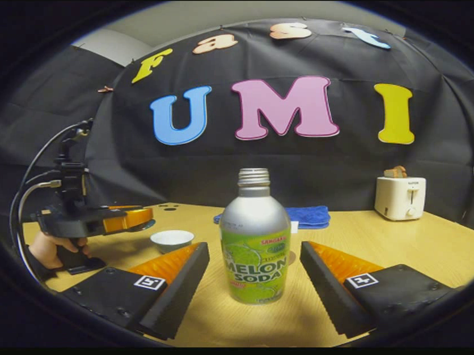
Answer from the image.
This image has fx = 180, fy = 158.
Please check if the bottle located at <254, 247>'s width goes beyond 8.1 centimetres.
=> no
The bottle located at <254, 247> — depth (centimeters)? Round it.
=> 13
